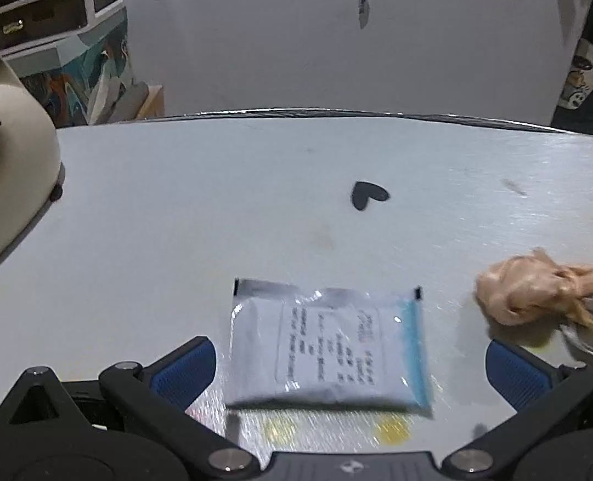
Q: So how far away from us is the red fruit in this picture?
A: I can't see the red fruit here.
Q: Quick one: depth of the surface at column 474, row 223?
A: 26.5 centimeters
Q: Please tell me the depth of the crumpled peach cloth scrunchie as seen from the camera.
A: 18.3 centimeters
